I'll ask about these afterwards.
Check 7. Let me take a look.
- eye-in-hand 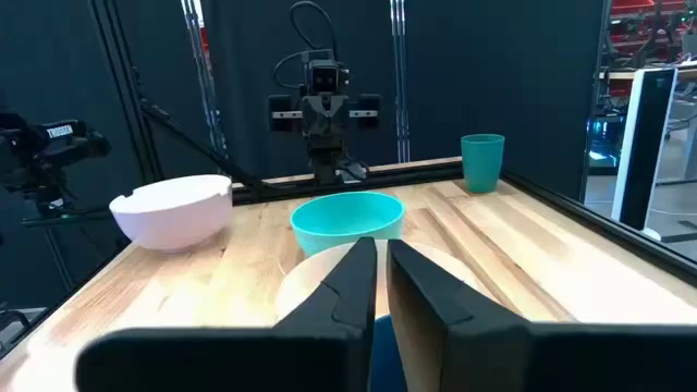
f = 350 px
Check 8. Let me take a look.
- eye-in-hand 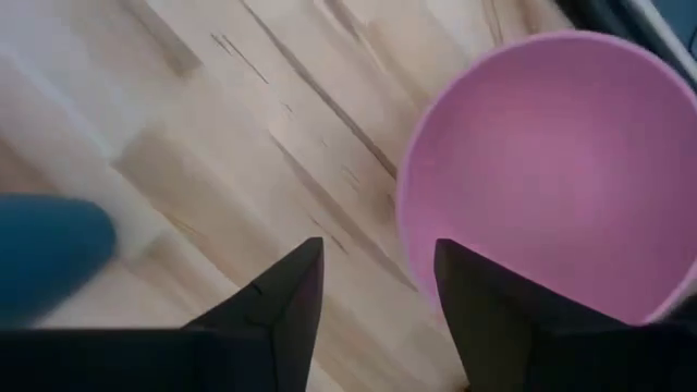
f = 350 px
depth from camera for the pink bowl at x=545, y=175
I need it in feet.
0.8
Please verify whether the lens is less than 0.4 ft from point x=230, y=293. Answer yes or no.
no
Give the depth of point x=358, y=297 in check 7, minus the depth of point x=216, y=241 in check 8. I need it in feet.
-0.5
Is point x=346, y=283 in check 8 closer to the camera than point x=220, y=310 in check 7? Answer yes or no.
yes
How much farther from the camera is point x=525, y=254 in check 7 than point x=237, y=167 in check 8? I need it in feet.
0.8
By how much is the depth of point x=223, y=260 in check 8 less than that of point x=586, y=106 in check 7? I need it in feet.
4.3
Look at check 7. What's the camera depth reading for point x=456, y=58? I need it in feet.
4.7
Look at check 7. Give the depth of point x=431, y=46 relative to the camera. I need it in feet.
4.7
